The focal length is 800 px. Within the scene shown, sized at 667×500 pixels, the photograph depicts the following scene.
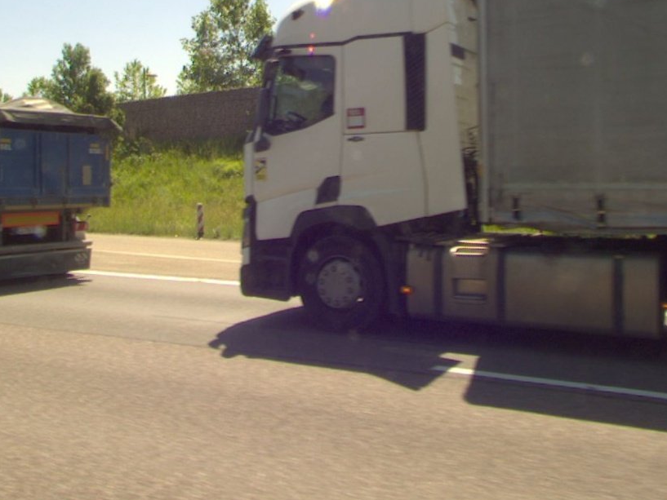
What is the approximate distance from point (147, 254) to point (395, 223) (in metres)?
10.8

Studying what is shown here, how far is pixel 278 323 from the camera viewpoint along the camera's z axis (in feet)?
29.1

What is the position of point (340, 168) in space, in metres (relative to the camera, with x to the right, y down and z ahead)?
(0.07, -0.80, 8.12)

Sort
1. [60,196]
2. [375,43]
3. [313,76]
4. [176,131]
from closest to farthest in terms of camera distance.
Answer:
[375,43] < [313,76] < [60,196] < [176,131]

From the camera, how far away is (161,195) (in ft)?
108

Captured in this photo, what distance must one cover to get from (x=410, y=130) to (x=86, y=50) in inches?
1638

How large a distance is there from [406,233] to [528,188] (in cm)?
164

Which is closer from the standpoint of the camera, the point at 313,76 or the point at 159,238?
the point at 313,76

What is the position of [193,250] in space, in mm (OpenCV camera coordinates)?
(-3409, -4, 19313)

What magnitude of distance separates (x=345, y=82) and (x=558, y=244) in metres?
2.57

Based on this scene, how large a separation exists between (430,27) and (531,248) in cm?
227

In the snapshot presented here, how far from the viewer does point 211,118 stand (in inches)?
1402

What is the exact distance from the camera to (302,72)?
861cm

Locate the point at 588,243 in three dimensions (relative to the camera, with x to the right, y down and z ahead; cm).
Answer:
(262, -7, 846)

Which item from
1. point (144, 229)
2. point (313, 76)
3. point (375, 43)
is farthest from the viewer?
point (144, 229)

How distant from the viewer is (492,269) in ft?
24.5

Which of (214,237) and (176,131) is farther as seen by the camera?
(176,131)

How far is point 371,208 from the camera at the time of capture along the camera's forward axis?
7.97 meters

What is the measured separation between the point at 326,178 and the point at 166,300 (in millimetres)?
3480

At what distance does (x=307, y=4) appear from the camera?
27.4 feet

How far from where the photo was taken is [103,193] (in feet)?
43.1

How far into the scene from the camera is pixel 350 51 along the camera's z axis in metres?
8.00
